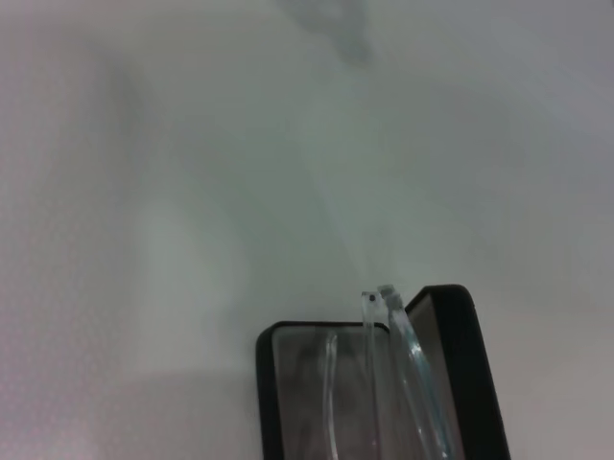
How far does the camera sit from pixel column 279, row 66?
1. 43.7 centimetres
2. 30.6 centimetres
2
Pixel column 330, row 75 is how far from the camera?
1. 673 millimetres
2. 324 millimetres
2
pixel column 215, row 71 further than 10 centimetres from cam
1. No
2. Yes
2
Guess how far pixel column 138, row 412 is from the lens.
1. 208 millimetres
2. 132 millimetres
1
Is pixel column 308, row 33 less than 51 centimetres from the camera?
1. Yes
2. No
1
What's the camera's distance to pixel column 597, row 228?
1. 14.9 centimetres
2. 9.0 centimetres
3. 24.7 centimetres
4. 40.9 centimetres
4
